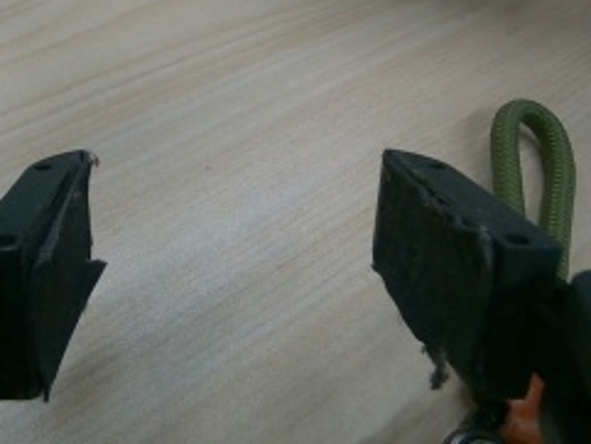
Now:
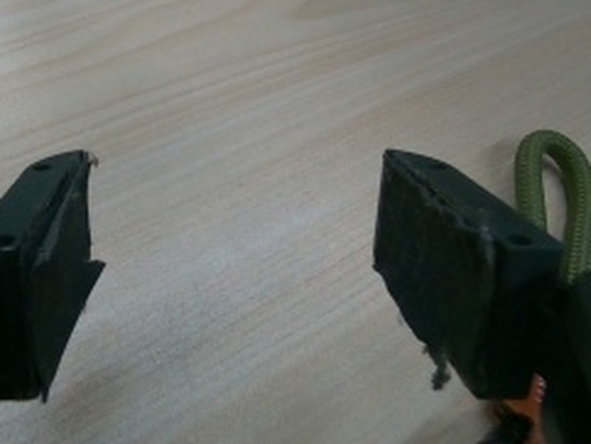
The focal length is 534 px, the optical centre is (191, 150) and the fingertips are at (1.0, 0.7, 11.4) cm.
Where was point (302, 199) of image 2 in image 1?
[272, 182]
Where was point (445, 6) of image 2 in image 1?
out of view
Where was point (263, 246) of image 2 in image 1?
[232, 233]
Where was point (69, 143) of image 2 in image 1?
[25, 131]
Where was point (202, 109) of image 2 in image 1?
[166, 89]
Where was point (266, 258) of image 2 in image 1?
[235, 246]
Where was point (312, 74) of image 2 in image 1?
[281, 48]
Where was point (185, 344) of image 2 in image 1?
[150, 341]
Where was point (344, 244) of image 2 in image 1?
[316, 226]
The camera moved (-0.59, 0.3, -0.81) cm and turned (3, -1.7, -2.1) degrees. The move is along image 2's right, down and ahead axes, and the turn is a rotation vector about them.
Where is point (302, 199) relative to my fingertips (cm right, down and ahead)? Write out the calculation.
Same point in image 1: (272, 182)
Lens distortion: small
Without the rotation = (272, 182) rotated by (-3, 1.7, 2.1) degrees = (287, 214)
Shift in x = 287 - 302 = -15 px
Pixels from centre = 287 - 191 = 96 px
Depth = (focal length * move right - pixels from centre * move ahead) / shift = (534 * (-0.59) - 96 * (-0.81)) / (-15) = (-315.06 - (-77.76)) / (-15) = -237.3 / (-15) = 15.8 cm
Right of the camera = (x - centre x) * depth / focal length = (302 - 191) * 15.8 / 534 = 3.3 cm
Down from the camera = (y - centre y) * depth / focal length = (199 - 150) * 15.8 / 534 = 1.4 cm
Offset = (right, down, depth) - fingertips = (3.3, 1.4, 15.8) - (1.0, 0.7, 11.4) = (2.3, 0.7, 4.4) cm
Is that point where the fingertips would close? no
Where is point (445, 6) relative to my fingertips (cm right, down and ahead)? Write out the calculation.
Same point in image 1: out of view, so can't triangulate
Depth ≈ 23.3 cm
Right of the camera = (x - centre x) * depth / focal length = (445 - 191) * 23.3 / 534 = 11.1 cm
Down from the camera = (y - centre y) * depth / focal length = (6 - 150) * 23.3 / 534 = -6.3 cm
Offset = (right, down, depth) - fingertips = (11.1, -6.3, 23.3) - (1.0, 0.7, 11.4) = (10.1, -7.0, 11.9) cm
Is that point where the fingertips would close? no
